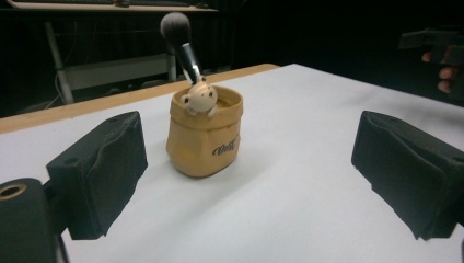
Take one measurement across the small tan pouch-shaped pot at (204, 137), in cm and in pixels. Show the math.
Physical span: about 7.3 cm
Edges: (170, 127), (239, 134)
Span in pixels = sqrt((239 - 170)^2 + (134 - 127)^2) = 69 px
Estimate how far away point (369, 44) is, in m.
0.99
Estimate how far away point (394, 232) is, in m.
0.21
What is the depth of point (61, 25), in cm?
151.1
